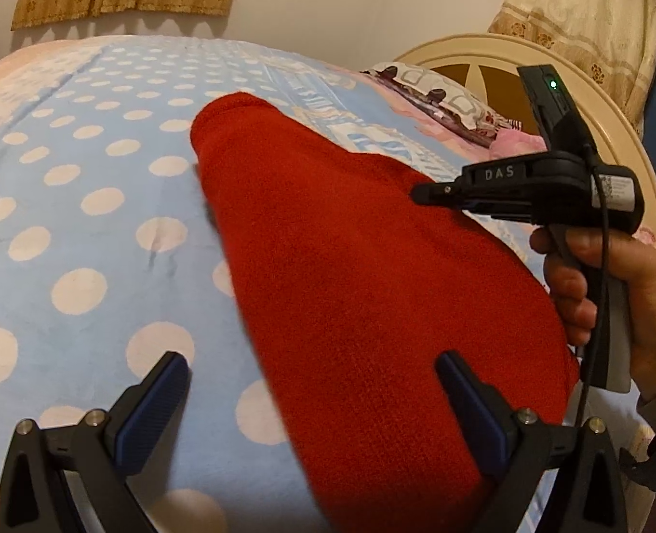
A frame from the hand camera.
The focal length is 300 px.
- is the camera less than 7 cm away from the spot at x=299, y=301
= No
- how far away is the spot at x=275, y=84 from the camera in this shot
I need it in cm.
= 44.2
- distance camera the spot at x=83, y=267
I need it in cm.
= 11.4
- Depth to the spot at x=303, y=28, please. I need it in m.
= 1.527
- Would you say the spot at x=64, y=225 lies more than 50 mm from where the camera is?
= Yes
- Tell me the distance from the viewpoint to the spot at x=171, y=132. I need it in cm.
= 22.0
